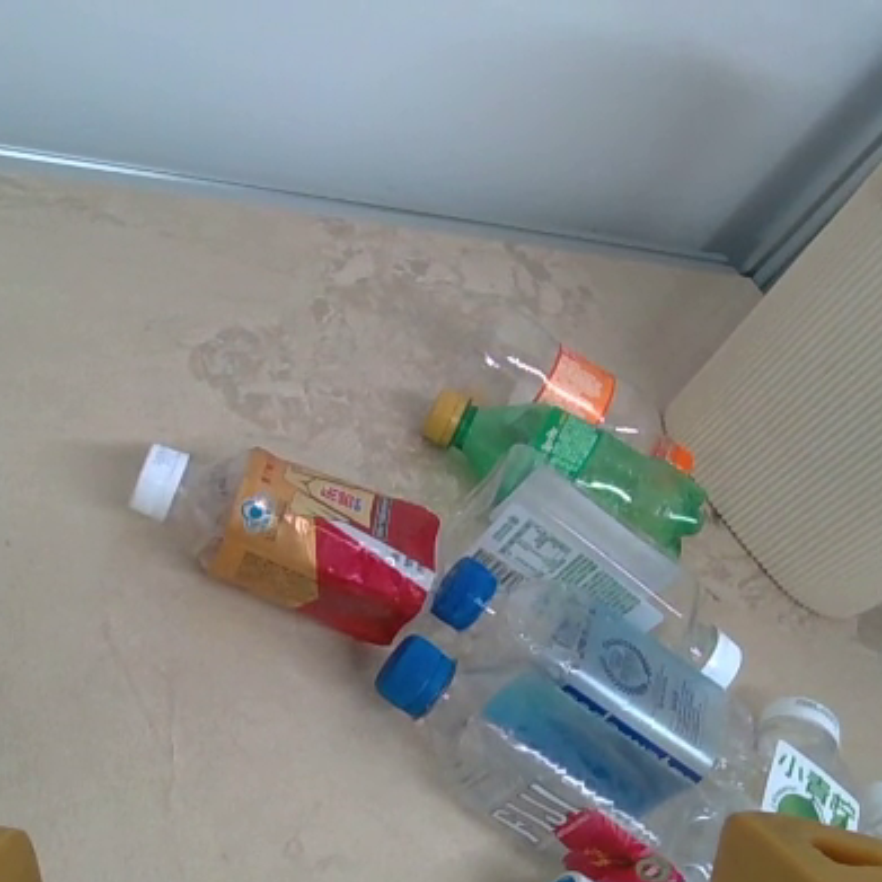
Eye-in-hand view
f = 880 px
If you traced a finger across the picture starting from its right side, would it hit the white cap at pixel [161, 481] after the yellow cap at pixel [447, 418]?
yes

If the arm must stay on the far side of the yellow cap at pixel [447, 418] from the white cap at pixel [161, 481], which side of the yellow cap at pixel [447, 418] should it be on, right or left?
right

